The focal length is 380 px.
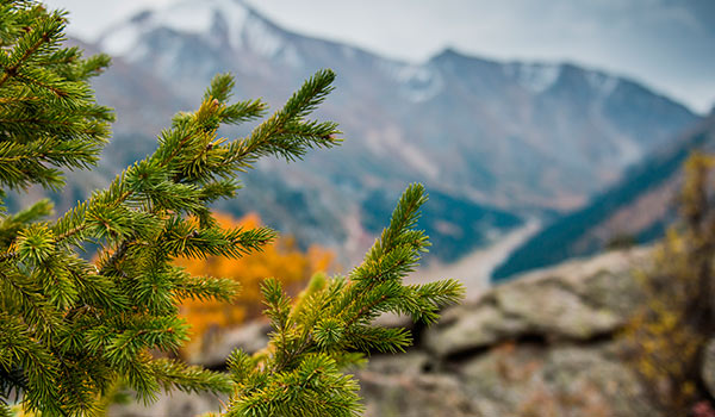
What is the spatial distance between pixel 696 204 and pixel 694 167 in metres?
0.73

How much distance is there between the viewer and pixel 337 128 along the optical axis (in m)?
1.33

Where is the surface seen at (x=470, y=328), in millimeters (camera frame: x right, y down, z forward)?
(3502, 3724, 11695)

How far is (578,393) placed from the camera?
884cm

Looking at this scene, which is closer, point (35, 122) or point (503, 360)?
point (35, 122)

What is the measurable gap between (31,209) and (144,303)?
142cm

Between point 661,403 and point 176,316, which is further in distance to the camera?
point 661,403

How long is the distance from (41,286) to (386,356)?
404 inches

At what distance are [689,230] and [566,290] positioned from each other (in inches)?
226

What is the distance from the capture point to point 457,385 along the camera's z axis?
9336 millimetres

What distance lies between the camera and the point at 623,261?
1289 centimetres

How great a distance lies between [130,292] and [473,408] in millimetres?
8277

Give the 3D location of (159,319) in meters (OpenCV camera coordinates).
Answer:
(-0.55, 0.31, 1.04)

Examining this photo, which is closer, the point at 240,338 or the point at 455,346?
the point at 455,346

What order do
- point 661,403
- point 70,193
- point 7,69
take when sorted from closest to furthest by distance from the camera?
point 7,69 < point 661,403 < point 70,193

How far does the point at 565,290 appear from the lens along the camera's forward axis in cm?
1265

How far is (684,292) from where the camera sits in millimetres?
7281

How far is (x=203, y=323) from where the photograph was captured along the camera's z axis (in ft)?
63.0

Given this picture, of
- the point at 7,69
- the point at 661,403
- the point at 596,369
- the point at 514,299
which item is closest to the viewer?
the point at 7,69

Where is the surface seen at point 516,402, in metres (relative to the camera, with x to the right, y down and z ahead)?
(3.71, 4.51, 8.77)

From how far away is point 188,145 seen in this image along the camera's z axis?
47.9 inches

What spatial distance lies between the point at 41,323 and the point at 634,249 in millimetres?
17379

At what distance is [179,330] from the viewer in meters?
1.01
